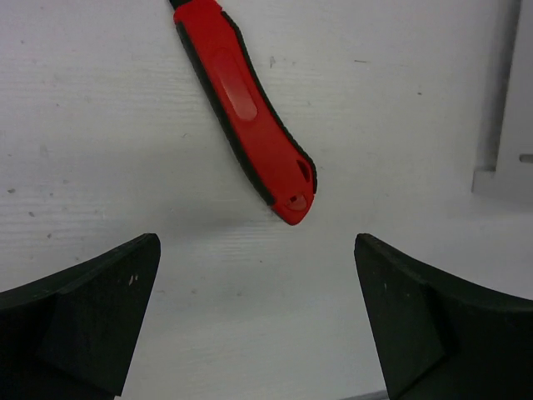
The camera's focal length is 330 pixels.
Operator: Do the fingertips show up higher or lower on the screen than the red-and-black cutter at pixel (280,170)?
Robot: lower
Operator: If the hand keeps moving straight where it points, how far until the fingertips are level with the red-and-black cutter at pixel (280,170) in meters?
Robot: 0.058 m
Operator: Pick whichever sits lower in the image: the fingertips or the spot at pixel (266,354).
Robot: the spot at pixel (266,354)
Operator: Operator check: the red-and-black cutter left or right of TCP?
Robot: right
